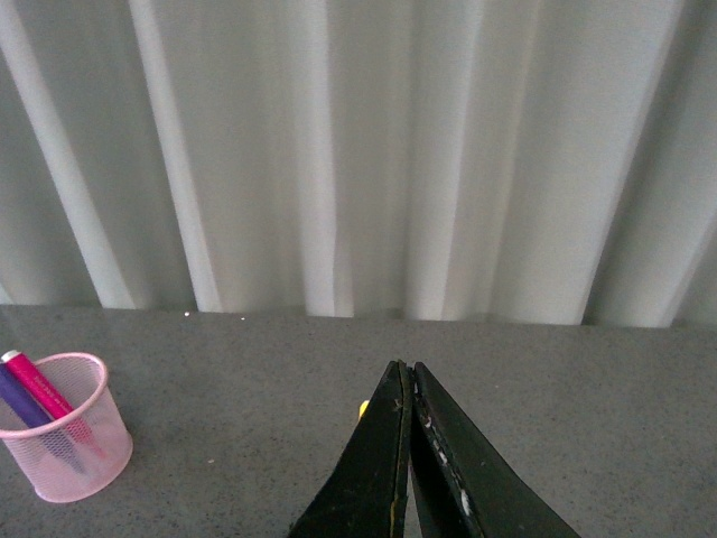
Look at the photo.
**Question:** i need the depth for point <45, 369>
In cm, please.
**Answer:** It's 37.9 cm away.

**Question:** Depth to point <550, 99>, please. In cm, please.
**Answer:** The depth is 48.4 cm.

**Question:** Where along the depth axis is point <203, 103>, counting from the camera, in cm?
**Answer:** Its depth is about 47.7 cm.

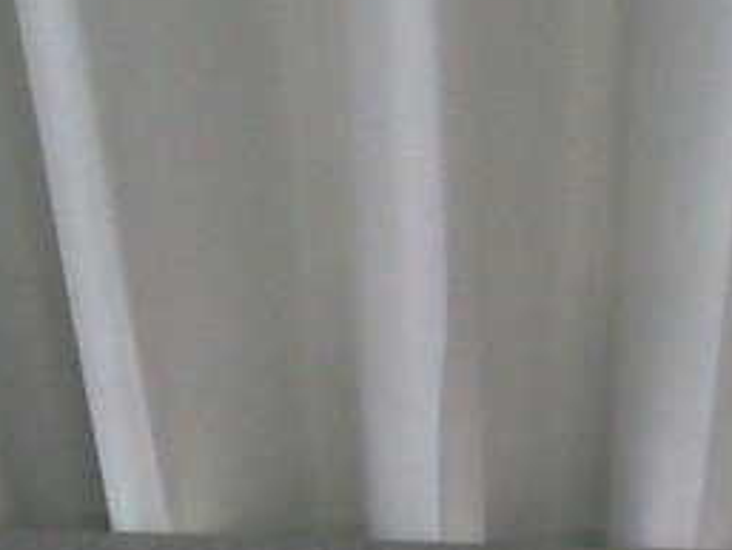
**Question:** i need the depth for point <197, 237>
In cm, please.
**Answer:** It's 60.9 cm away.

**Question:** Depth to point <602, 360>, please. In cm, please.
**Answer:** The depth is 63.3 cm.

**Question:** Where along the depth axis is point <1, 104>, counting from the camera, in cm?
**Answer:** Its depth is about 62.8 cm.

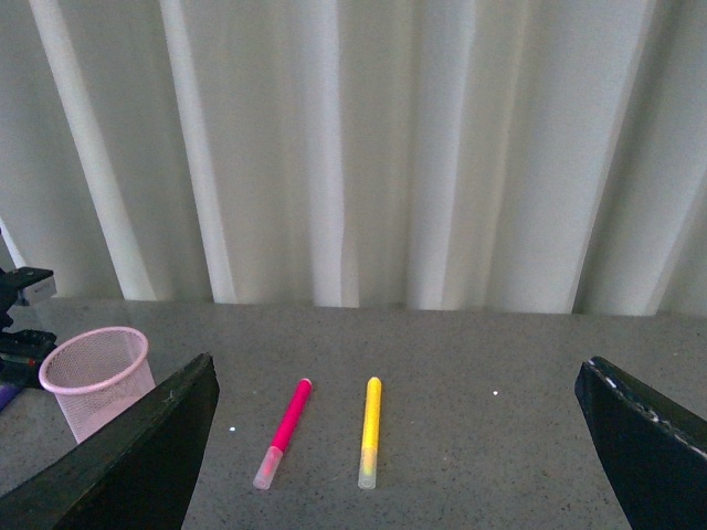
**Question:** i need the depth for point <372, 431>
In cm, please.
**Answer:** It's 43.9 cm away.

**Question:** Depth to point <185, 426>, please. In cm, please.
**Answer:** The depth is 8.4 cm.

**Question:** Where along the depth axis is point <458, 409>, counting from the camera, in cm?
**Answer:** Its depth is about 47.4 cm.

